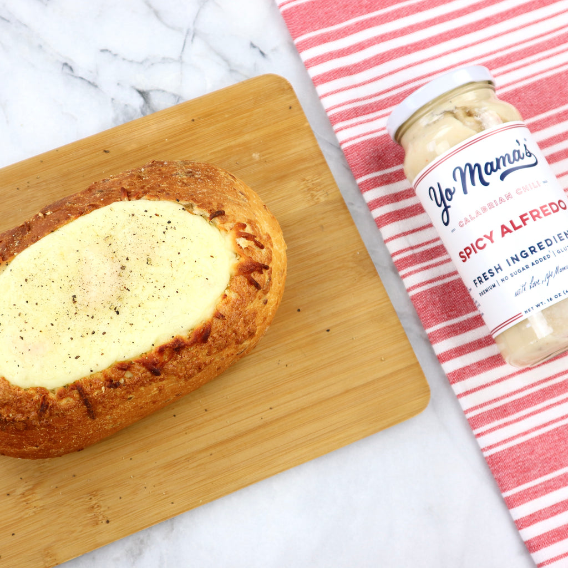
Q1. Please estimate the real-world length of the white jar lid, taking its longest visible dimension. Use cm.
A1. 6.5 cm

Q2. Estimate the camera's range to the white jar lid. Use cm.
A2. 42.7 cm

